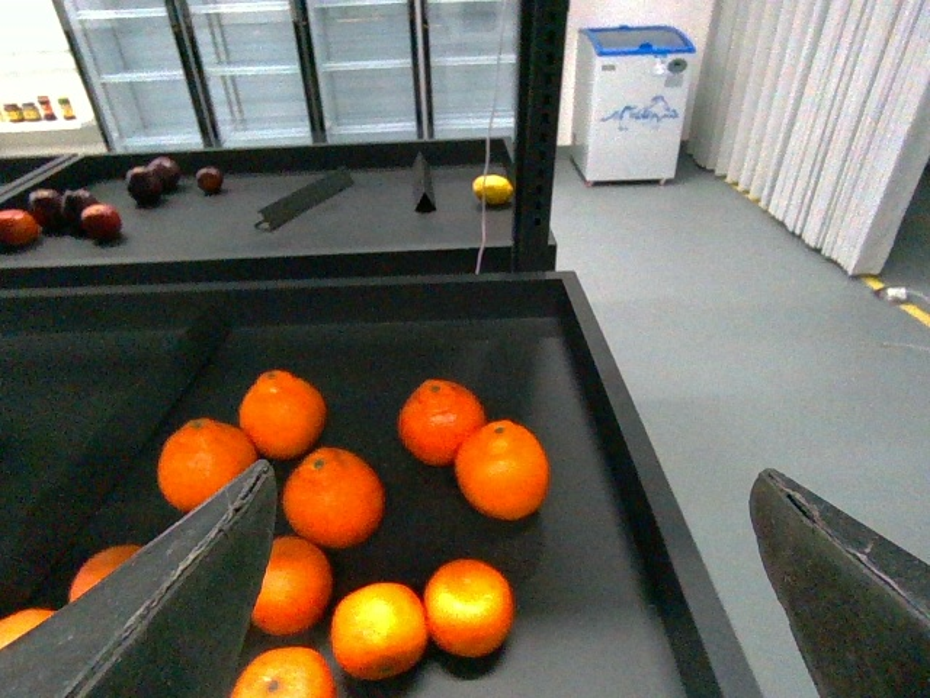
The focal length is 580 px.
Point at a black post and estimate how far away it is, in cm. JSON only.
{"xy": [541, 131], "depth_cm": 82.0}
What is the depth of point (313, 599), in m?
0.464
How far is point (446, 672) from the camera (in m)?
0.453
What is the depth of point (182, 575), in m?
0.072
